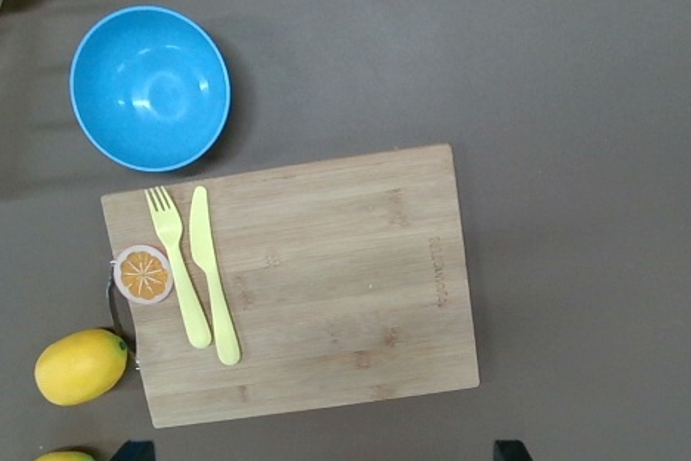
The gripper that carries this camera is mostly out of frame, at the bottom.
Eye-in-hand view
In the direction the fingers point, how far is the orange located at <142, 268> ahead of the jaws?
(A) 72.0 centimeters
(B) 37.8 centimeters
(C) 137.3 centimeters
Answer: (B) 37.8 centimeters
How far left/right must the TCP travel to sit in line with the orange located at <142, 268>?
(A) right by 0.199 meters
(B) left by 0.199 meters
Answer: (B) left by 0.199 meters
